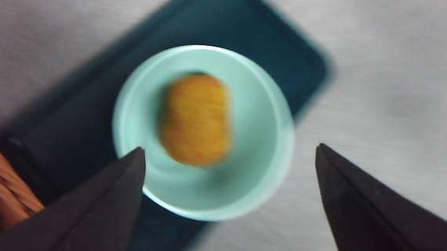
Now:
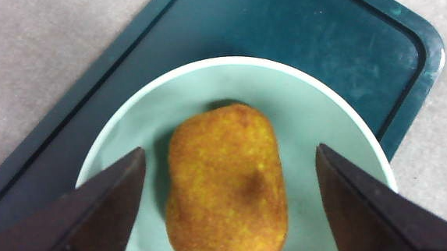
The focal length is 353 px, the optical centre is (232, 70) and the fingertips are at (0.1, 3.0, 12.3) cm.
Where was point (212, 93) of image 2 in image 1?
[194, 67]
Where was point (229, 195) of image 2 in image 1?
[200, 119]
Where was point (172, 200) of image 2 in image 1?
[170, 119]
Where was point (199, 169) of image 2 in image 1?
[184, 104]
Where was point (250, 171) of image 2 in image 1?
[212, 109]
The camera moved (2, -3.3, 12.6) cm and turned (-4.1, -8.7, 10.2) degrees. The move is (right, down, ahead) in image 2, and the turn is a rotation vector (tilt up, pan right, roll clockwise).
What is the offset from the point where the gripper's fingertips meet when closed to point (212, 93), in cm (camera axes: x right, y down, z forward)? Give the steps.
Same point in image 1: (194, 67)
Lens distortion: small
Corrected for the turn = (194, 67) rotated by (4.1, 8.7, -10.2) degrees = (245, 44)
Disparity in y = 44 - 93 = -49 px
Pixels from centre = 44 - 70 = -26 px
Depth = (focal length * move down - pixels from centre * move ahead) / disparity = (353 * (-3.3) - (-26) * 12.6) / (-49) = (-1164.9 - (-327.6)) / (-49) = -837.3 / (-49) = 17.1 cm
Right of the camera = (x - centre x) * depth / focal length = (212 - 232) * 17.1 / 353 = -1.0 cm
Down from the camera = (y - centre y) * depth / focal length = (93 - 70) * 17.1 / 353 = 1.1 cm
From the fingertips = (right, down, depth) - fingertips = (-1.0, 1.1, 17.1) - (0.1, 3.0, 12.3) = (-1.1, -1.9, 4.8) cm
Between the fingers? no
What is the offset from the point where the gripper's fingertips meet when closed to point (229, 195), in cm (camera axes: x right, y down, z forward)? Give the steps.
Same point in image 1: (200, 119)
Lens distortion: small
Corrected for the turn = (200, 119) rotated by (4.1, 8.7, -10.2) degrees = (260, 94)
Disparity in y = 94 - 195 = -101 px
Pixels from centre = 94 - 70 = 24 px
Depth = (focal length * move down - pixels from centre * move ahead) / disparity = (353 * (-3.3) - 24 * 12.6) / (-101) = (-1164.9 - 302.4) / (-101) = -1467.3 / (-101) = 14.5 cm
Right of the camera = (x - centre x) * depth / focal length = (229 - 232) * 14.5 / 353 = -0.1 cm
Down from the camera = (y - centre y) * depth / focal length = (195 - 70) * 14.5 / 353 = 5.1 cm
From the fingertips = (right, down, depth) - fingertips = (-0.1, 5.1, 14.5) - (0.1, 3.0, 12.3) = (-0.2, 2.1, 2.2) cm
Between the fingers? no
